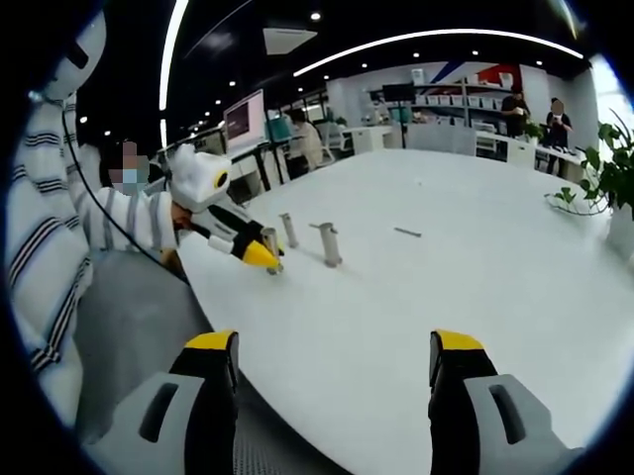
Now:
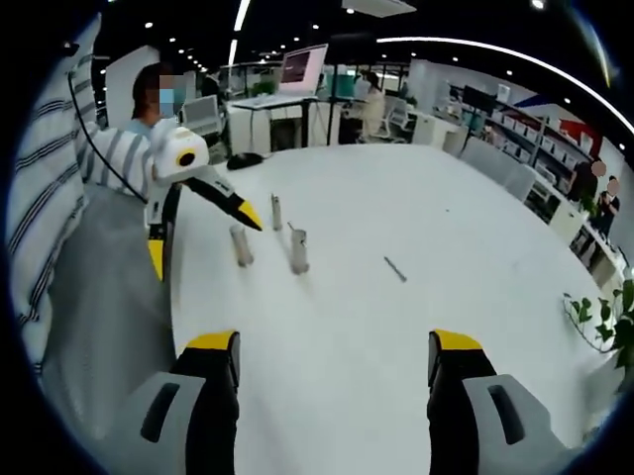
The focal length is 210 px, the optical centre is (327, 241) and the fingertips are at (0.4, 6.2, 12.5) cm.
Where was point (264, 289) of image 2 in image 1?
[311, 288]
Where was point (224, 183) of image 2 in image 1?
[241, 211]
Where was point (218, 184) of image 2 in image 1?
[237, 211]
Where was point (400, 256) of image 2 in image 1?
[406, 222]
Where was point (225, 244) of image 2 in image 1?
[255, 270]
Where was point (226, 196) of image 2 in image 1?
[246, 222]
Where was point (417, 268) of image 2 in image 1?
[424, 225]
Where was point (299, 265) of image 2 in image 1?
[333, 259]
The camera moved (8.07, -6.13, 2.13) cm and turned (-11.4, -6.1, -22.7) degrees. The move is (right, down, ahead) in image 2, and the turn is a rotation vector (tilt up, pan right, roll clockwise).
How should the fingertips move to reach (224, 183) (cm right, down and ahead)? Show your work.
In image 1: (241, 211)
Lens distortion: too large to triangulate
Estimated depth ≈ 27.4 cm
Right of the camera ≈ -15.1 cm
Down from the camera ≈ -8.5 cm
From the fingertips = (right, down, depth) - fingertips = (-15.1, -8.5, 27.4) - (0.4, 6.2, 12.5) = (-15.5, -14.7, 14.9) cm
Is that point where the fingertips would close? no
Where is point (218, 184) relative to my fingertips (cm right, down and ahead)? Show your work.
In image 1: (237, 211)
Lens distortion: too large to triangulate
Estimated depth ≈ 26.7 cm
Right of the camera ≈ -15.8 cm
Down from the camera ≈ -8.2 cm
From the fingertips = (right, down, depth) - fingertips = (-15.8, -8.2, 26.7) - (0.4, 6.2, 12.5) = (-16.2, -14.4, 14.2) cm
Is that point where the fingertips would close? no
